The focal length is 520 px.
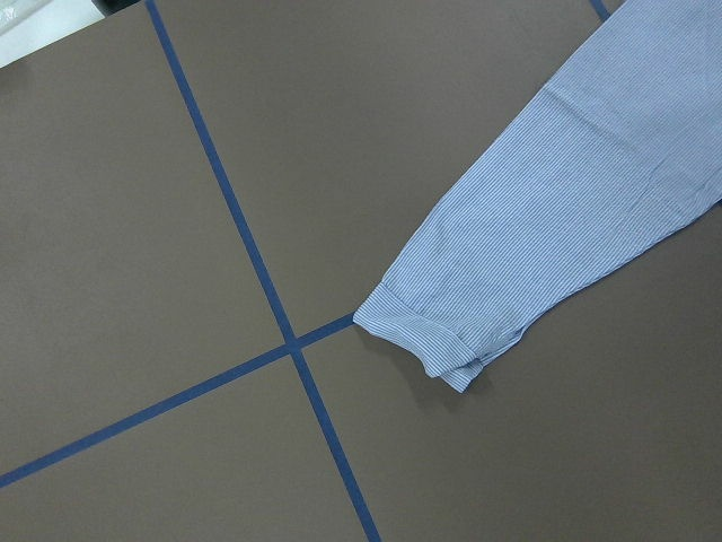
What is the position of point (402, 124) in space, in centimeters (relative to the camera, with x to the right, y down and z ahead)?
(3.8, -14.2, 49.7)

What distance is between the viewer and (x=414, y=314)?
458 millimetres

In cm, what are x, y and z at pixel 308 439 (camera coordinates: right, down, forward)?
(-4.5, 14.2, 45.0)

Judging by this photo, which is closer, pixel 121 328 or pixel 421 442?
pixel 421 442

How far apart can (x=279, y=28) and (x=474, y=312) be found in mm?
341

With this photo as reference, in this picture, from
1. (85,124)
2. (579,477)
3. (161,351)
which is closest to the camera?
(579,477)

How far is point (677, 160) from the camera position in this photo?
468 mm

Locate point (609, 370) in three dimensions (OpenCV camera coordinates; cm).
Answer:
(20.8, 8.1, 44.0)

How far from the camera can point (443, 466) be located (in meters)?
0.44

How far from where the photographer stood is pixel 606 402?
0.44 meters

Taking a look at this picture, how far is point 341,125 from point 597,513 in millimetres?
402

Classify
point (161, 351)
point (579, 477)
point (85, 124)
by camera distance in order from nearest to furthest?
point (579, 477) → point (161, 351) → point (85, 124)

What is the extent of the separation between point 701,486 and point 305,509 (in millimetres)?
321

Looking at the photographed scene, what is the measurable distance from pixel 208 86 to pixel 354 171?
0.17m

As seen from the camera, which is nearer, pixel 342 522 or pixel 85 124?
pixel 342 522

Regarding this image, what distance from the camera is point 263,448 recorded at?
45.1 centimetres

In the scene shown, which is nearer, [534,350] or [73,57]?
[534,350]

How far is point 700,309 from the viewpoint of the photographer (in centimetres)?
44.4

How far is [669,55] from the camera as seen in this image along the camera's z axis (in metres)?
0.49

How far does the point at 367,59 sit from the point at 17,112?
0.36 meters

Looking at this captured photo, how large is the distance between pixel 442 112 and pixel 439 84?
1.16 inches

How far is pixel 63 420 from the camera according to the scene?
47.0cm

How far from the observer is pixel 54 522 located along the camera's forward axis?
0.45 m
